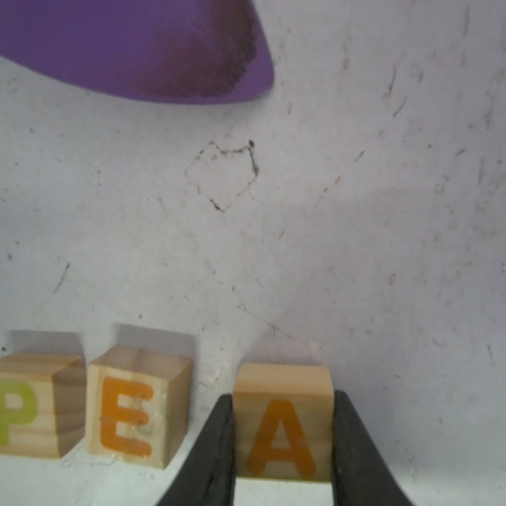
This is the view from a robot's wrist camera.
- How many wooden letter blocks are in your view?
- Three blocks
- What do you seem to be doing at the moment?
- I seem to be lining up letter blocks in a row, perhaps to spell a word.
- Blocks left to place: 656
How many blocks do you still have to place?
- I still have 656 blocks to place.
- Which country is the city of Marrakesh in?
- Morocco
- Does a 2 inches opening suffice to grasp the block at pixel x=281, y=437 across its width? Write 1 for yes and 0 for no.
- 1
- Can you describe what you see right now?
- I see wooden letter blocks along the bottom of a scuffed white surface, one of them between my gripper fingers, and part of a smooth purple object at the top left.
